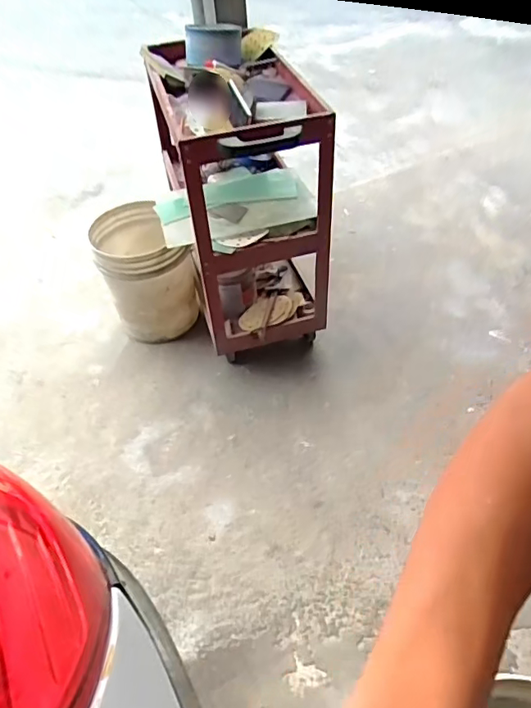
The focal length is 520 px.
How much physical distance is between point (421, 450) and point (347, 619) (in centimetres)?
44.5

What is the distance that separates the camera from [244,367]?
156.3 cm

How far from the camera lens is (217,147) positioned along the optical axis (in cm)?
102.5

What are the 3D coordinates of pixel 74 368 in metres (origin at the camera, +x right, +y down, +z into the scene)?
(-0.576, 0.043, 1.574)

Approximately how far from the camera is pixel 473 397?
1414 millimetres

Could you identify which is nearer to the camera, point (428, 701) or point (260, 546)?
point (428, 701)

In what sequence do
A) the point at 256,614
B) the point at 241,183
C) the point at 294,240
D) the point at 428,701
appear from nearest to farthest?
the point at 428,701 → the point at 256,614 → the point at 294,240 → the point at 241,183

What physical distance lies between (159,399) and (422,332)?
834mm

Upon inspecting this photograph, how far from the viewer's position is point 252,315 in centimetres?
153.2

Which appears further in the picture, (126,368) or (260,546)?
(126,368)

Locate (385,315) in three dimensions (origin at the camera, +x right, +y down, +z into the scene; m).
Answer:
(0.383, -0.122, 1.671)

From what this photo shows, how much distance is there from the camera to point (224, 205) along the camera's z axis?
1351 millimetres

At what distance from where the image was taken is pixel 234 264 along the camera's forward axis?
128.1 cm

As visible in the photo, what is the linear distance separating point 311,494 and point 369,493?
0.140 m

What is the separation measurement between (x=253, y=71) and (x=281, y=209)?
314 millimetres

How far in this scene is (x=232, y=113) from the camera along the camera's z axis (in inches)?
40.17

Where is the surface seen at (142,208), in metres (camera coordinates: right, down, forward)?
(-0.351, -0.417, 1.499)

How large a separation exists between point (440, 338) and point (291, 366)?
465 mm

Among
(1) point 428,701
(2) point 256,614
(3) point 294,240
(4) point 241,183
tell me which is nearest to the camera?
(1) point 428,701

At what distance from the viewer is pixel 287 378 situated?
1.591m

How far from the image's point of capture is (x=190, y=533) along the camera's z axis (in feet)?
4.108

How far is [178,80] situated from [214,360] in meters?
0.754

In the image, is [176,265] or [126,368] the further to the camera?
[126,368]
